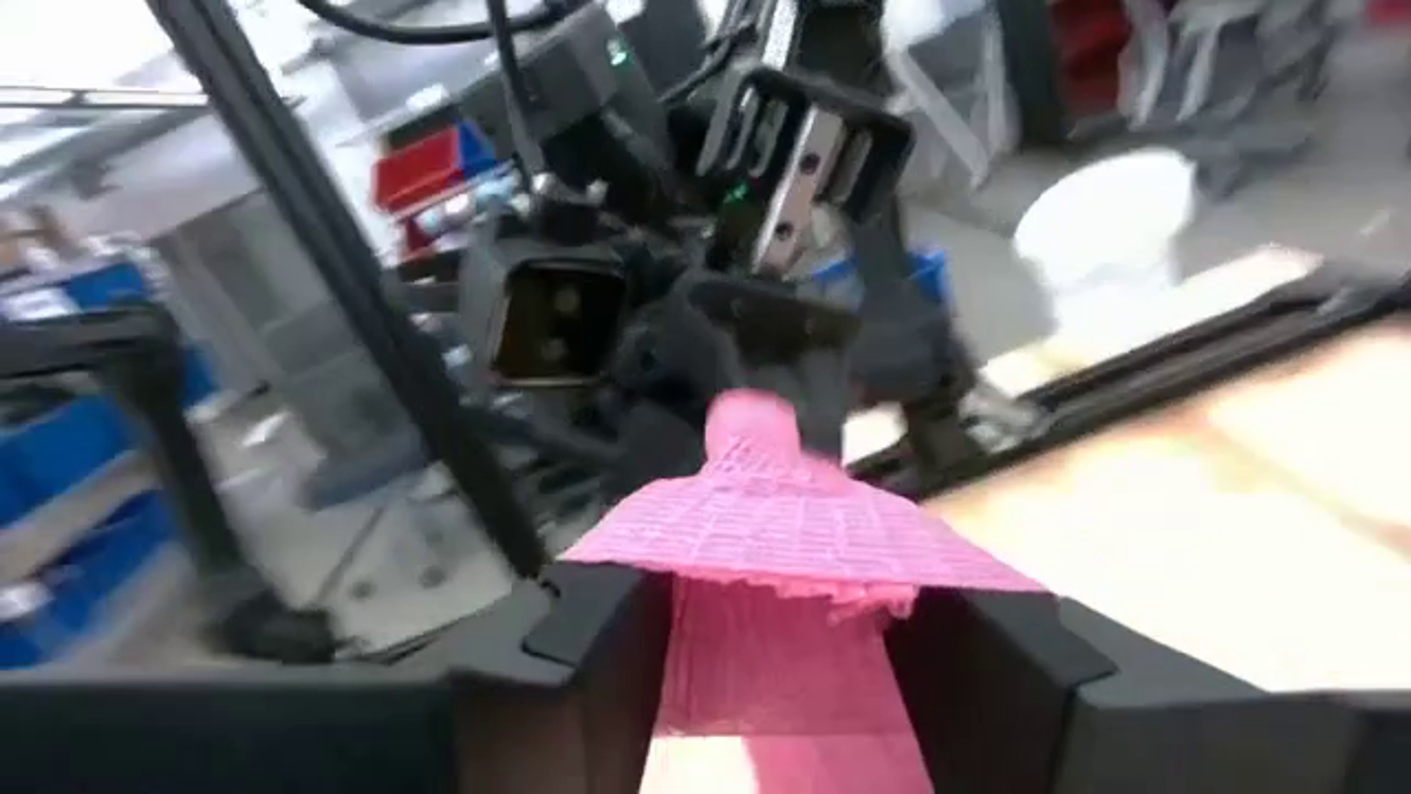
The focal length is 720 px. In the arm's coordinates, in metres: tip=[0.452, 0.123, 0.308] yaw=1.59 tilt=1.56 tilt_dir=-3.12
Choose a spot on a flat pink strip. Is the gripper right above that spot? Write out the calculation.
Flat pink strip: at (772, 541)
Where the gripper would land: below the picture
Error right in the picture ≈ 0.002 m
Error up in the picture ≈ -0.019 m (measured in the arm's xy plane; from this camera angle, the point appears above the landing spot)
Picture right, in the arm's axes = (cos(yaw), sin(yaw)) = (cos(1.59), sin(1.59)) = (-0.019, 1.000)
Picture up, in the arm's axes = (-sin(yaw), cos(yaw)) = (-1.000, -0.019)
Move = error right × picture right + error up × picture up = 0.002 × (-0.019, 1.000) + (-0.019) × (-1.000, -0.019) = (0.019, 0.002) m
Goal = tip + move = (0.452, 0.123) + (0.019, 0.002) = (0.471, 0.125) m
Distance to move = √(0.019² + 0.002²) = 0.019 m
Lined up (within 0.02 m)? 0.019 < 0.02, so yes
